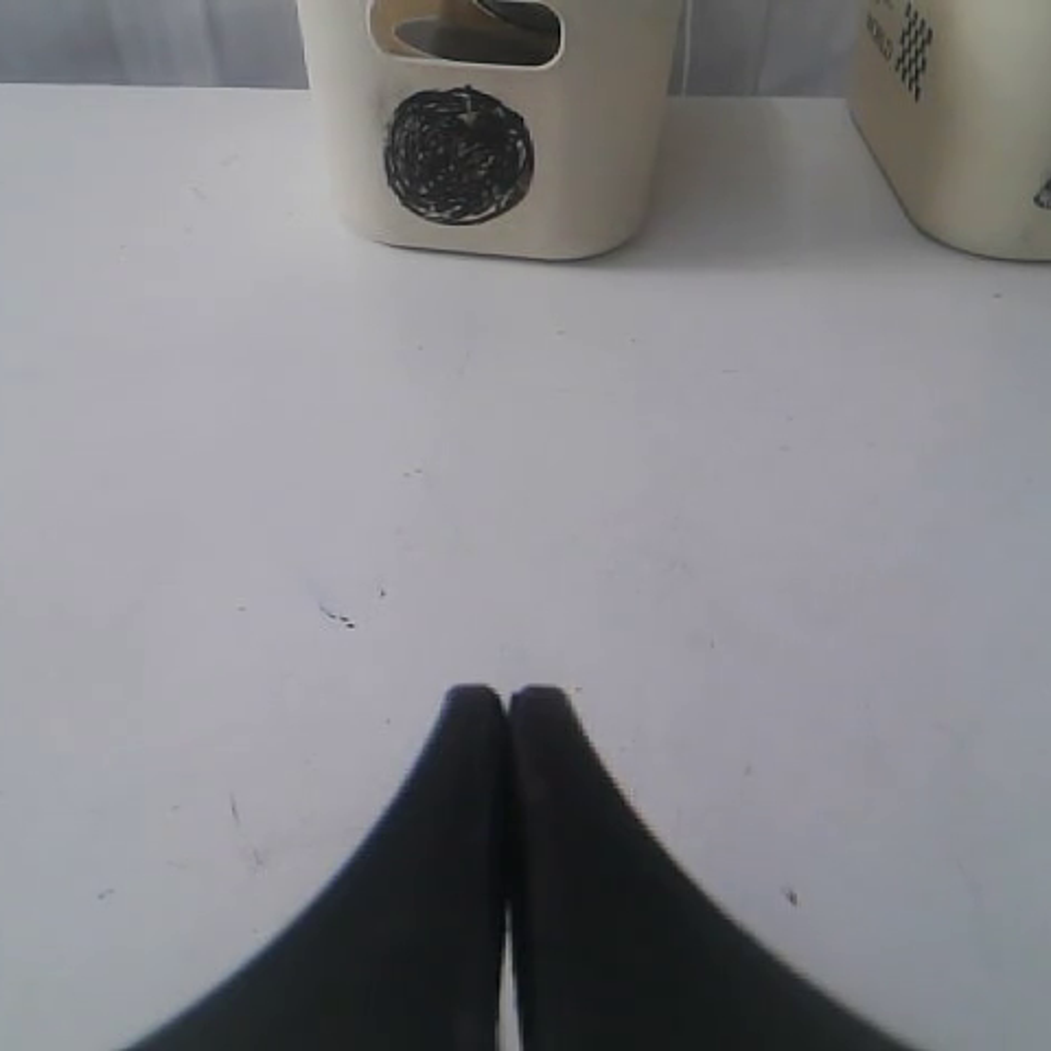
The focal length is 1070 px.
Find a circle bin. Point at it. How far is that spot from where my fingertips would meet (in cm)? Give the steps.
Where the fingertips would meet: at (505, 764), depth ~ 12.0 cm
Circle bin: at (491, 125), depth ~ 45.2 cm
Ahead = object depth - fingertip depth = 45.2 - 12.0 = 33.2 cm
Right of the fingertips ~ -0.1 cm
Down from the fingertips ~ -17.9 cm
Straight-line distance = sqrt(ahead**2 + right**2 + down**2) = sqrt(33.2**2 + (-0.1)**2 + (-17.9)**2) = 37.7 cm
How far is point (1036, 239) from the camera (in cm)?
48.3
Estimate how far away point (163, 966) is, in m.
0.242
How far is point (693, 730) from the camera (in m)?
0.297
